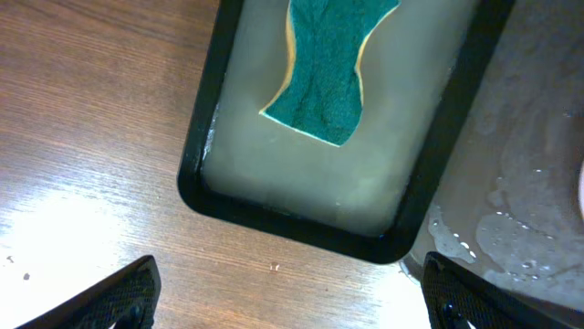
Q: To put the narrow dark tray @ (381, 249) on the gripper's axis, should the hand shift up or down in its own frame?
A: down
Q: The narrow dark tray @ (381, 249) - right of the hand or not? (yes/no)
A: yes
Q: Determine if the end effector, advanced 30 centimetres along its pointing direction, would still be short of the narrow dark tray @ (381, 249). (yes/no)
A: no
